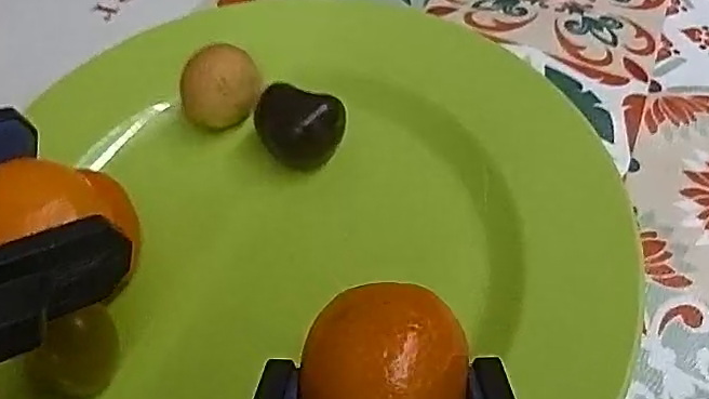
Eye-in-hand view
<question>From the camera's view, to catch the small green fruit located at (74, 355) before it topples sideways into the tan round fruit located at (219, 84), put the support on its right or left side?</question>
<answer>Right.</answer>
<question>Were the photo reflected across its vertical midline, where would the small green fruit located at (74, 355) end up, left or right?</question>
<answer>Right.</answer>
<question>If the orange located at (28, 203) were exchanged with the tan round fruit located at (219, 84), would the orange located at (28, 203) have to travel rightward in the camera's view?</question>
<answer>Yes.</answer>
